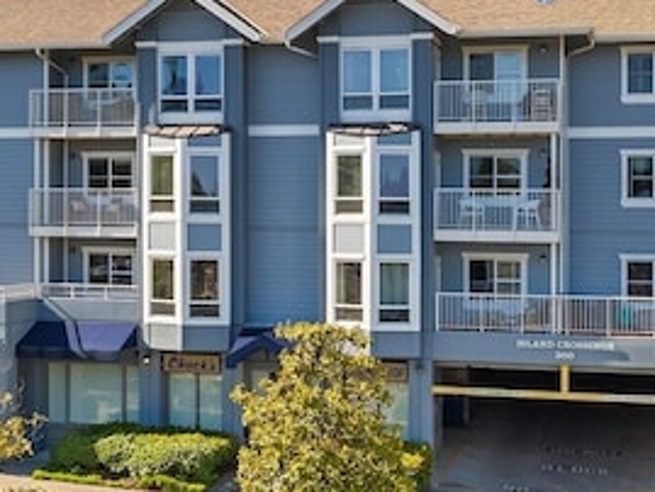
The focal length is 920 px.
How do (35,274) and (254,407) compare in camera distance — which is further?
(35,274)

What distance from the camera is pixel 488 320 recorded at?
2418cm

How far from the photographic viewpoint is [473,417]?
29.0 m

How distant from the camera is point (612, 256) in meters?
25.0

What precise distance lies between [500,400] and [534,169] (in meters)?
8.94

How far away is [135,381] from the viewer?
26799 millimetres

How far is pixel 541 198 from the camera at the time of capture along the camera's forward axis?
80.7 ft

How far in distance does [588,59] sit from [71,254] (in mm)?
16292

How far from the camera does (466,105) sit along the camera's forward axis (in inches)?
973

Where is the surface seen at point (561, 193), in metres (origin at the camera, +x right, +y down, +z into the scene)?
(6.32, -1.43, 24.69)

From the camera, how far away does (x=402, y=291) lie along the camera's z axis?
24463 mm

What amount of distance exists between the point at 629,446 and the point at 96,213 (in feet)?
55.4

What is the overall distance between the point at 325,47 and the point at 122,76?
670 cm

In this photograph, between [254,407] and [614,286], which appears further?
[614,286]

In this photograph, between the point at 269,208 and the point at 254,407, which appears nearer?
the point at 254,407

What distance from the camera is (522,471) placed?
975 inches

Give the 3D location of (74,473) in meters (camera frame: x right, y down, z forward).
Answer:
(-6.39, 5.73, 23.93)

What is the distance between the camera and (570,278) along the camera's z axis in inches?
1000

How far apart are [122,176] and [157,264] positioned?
3.79 meters

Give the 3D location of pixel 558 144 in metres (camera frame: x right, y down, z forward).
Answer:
(6.30, -2.76, 24.83)

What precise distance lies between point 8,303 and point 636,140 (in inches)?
701
